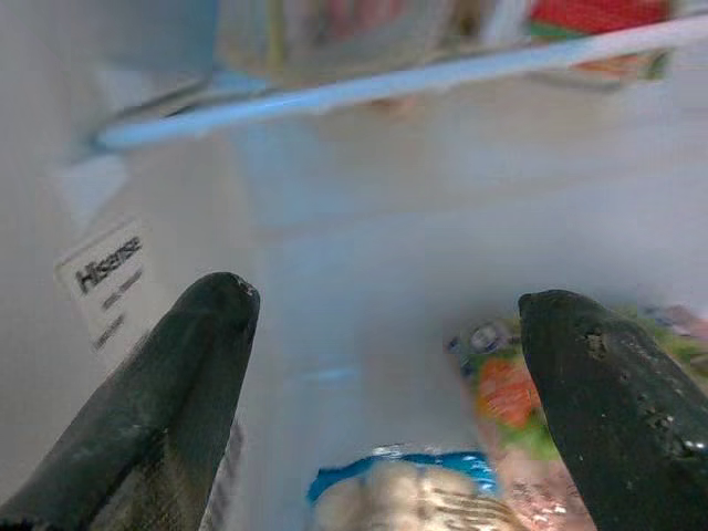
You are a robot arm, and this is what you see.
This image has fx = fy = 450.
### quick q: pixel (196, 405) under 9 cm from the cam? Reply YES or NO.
YES

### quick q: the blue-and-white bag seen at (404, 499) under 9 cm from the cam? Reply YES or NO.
NO

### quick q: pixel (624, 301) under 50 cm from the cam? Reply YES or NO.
YES

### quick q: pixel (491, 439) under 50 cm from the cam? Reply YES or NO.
YES

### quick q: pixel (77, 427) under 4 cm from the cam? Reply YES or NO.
NO

